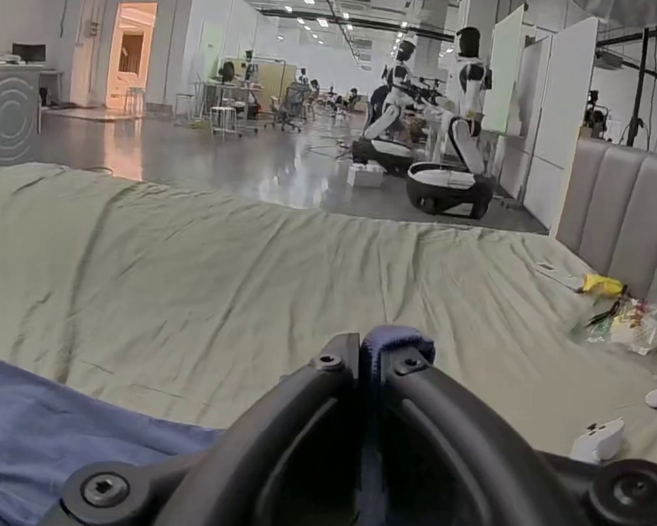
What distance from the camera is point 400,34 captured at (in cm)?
622.1

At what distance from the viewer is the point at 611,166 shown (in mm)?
754

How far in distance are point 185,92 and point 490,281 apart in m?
6.89

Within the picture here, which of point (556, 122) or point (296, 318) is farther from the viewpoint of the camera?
point (556, 122)

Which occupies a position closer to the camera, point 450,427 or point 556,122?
point 450,427

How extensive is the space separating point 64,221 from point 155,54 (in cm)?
681.8

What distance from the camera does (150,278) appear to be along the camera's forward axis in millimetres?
618

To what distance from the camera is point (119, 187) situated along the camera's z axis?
101.1cm

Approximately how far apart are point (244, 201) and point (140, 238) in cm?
38.9

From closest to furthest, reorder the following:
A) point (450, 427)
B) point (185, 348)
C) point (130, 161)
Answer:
point (450, 427), point (185, 348), point (130, 161)

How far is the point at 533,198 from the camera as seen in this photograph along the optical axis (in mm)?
2994

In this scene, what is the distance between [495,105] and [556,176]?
1.31 metres

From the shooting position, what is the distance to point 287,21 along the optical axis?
627.1 cm

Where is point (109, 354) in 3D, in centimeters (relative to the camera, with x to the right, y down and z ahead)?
(-28.8, 13.2, 43.7)

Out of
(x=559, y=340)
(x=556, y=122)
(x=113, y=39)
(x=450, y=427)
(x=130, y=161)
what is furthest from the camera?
(x=113, y=39)

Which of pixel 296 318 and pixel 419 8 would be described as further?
pixel 419 8

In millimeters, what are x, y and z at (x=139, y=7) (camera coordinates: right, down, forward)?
(-3961, -4715, 5518)

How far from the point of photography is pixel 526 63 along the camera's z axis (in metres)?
3.21

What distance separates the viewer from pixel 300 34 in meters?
6.33

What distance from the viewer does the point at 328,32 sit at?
20.615ft

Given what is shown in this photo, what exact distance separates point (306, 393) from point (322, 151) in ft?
16.84

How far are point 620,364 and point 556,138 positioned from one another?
270.6 centimetres

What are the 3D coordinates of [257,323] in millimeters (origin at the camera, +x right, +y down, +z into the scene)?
(-108, 94, 565)
